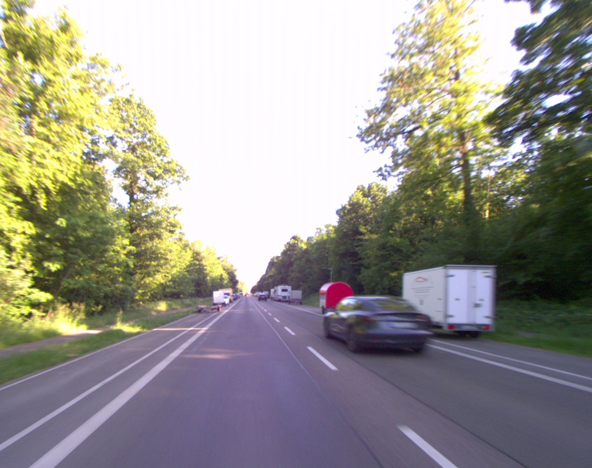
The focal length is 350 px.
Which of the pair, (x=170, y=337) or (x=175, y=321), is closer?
(x=170, y=337)

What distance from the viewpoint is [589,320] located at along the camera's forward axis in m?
14.9

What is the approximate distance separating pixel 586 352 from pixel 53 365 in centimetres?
1399

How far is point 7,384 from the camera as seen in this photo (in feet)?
19.8

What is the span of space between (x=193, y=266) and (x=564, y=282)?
51600 millimetres

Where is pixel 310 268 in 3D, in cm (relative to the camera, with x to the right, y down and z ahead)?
(226, 761, 7401)

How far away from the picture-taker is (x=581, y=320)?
1512 centimetres

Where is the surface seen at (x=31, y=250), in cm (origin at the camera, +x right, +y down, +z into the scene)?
(-1389, 75, 1664)

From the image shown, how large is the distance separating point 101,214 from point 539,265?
73.0 feet

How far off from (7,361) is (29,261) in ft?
35.4

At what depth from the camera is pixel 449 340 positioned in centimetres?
659

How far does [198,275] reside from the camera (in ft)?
197

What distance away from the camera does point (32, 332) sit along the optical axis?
1241 centimetres

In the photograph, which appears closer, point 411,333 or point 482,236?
point 411,333

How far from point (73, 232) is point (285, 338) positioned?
537 inches

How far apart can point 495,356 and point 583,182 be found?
1315 cm

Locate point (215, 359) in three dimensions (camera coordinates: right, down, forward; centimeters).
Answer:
(-211, 321, 844)

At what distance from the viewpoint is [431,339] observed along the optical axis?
21.3 feet

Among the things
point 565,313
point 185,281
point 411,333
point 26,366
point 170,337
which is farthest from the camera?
point 185,281

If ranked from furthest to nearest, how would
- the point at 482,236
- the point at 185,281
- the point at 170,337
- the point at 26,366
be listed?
the point at 185,281 → the point at 482,236 → the point at 170,337 → the point at 26,366

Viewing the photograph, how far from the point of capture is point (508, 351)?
416 inches

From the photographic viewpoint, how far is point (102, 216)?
2214 cm
